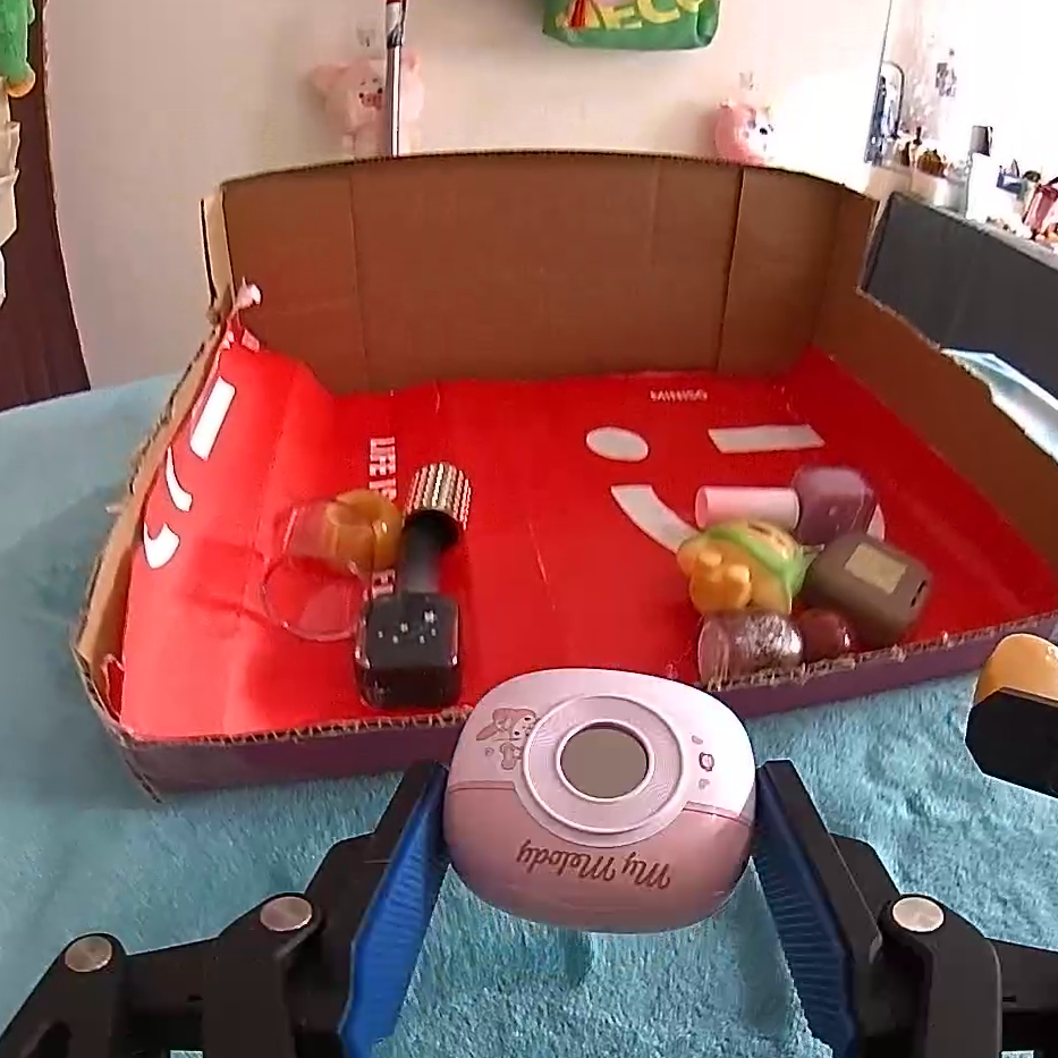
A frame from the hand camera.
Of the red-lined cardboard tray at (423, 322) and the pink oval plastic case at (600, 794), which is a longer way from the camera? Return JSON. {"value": "red-lined cardboard tray"}
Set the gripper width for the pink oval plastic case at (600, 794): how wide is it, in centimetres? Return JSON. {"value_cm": 4.8}
